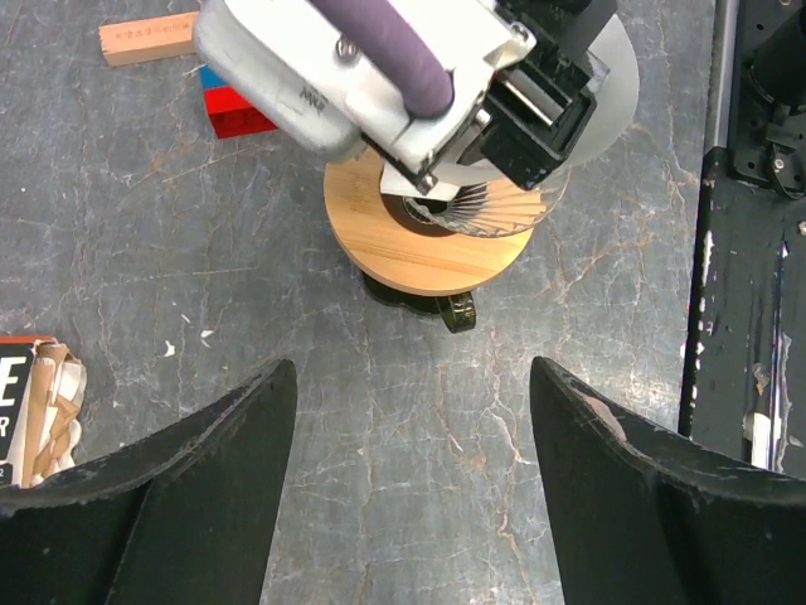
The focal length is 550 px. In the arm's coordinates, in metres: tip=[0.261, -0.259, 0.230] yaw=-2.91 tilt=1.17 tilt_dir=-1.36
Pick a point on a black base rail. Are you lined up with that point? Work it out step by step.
Black base rail: pixel (757, 251)
Where the gripper would land, going straight down: (393, 427)
Error right in the image: about 0.282 m
Error up in the image: about 0.134 m
Image right, in the arm's axes = (cos(yaw), sin(yaw)) = (cos(-2.91), sin(-2.91)) = (-0.973, -0.230)
Image up, in the arm's axes = (-sin(yaw), cos(yaw)) = (0.230, -0.973)
Move = error right * image right + error up * image up = 0.282 * (-0.973, -0.230) + 0.134 * (0.230, -0.973) = (-0.244, -0.195) m
Target = tip + move = (0.261, -0.259) + (-0.244, -0.195) = (0.017, -0.454) m
Length of the move = sqrt((-0.244)^2 + (-0.195)^2) = 0.312 m
Lined up (within 0.02 m)? 0.312 >= 0.02, so no
